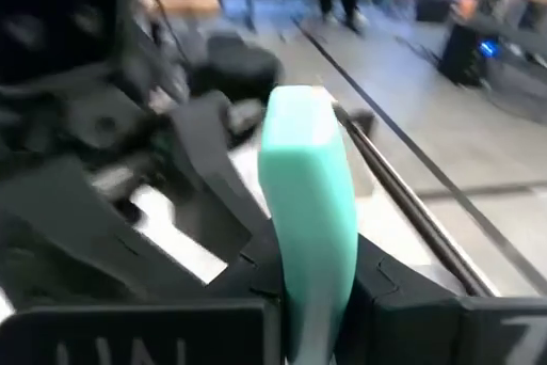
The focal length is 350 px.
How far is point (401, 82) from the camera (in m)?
3.11
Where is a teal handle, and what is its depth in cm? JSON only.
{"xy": [308, 260], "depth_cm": 6.3}
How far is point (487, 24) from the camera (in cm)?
295.6
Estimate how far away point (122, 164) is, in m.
0.13
